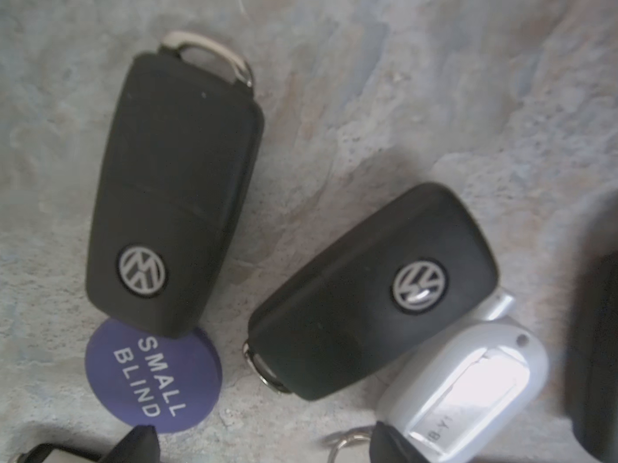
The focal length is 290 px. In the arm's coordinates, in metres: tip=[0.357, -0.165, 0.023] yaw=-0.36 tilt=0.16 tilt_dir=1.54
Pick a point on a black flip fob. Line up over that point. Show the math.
Black flip fob: at (407, 272)
Where the gripper would land: (267, 411)
Error right in the image ≈ 0.034 m
Error up in the image ≈ 0.054 m
Image right, in the arm's axes = (cos(yaw), sin(yaw)) = (cos(-0.36), sin(-0.36)) = (0.936, -0.352)
Image up, in the arm's axes = (-sin(yaw), cos(yaw)) = (0.352, 0.936)
Move = error right * image right + error up * image up = 0.034 * (0.936, -0.352) + 0.054 * (0.352, 0.936) = (0.051, 0.039) m
Goal = tip + move = (0.357, -0.165) + (0.051, 0.039) = (0.408, -0.126) m
Length of the move = sqrt(0.051^2 + 0.039^2) = 0.064 m
Lined up before moving (within 0.02 m)? 0.064 >= 0.02, so no
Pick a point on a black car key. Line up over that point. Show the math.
Black car key: at (187, 120)
Where the gripper would land: (267, 411)
Error right in the image ≈ -0.016 m
Error up in the image ≈ 0.086 m
Image right, in the arm's axes = (cos(yaw), sin(yaw)) = (cos(-0.36), sin(-0.36)) = (0.936, -0.352)
Image up, in the arm's axes = (-sin(yaw), cos(yaw)) = (0.352, 0.936)
Move = error right * image right + error up * image up = -0.016 * (0.936, -0.352) + 0.086 * (0.352, 0.936) = (0.015, 0.086) m
Goal = tip + move = (0.357, -0.165) + (0.015, 0.086) = (0.372, -0.079) m
Length of the move = sqrt(0.015^2 + 0.086^2) = 0.087 m
Lined up before moving (within 0.02 m)? 0.087 >= 0.02, so no
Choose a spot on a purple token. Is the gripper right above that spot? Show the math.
Purple token: at (155, 378)
Where the gripper would land: (267, 411)
Error right in the image ≈ -0.038 m
Error up in the image ≈ 0.015 m
Image right, in the arm's axes = (cos(yaw), sin(yaw)) = (cos(-0.36), sin(-0.36)) = (0.936, -0.352)
Image up, in the arm's axes = (-sin(yaw), cos(yaw)) = (0.352, 0.936)
Move = error right * image right + error up * image up = -0.038 * (0.936, -0.352) + 0.015 * (0.352, 0.936) = (-0.030, 0.027) m
Goal = tip + move = (0.357, -0.165) + (-0.030, 0.027) = (0.327, -0.138) m
Length of the move = sqrt((-0.030)^2 + 0.027^2) = 0.040 m
Lined up (within 0.02 m)? 0.040 >= 0.02, so no
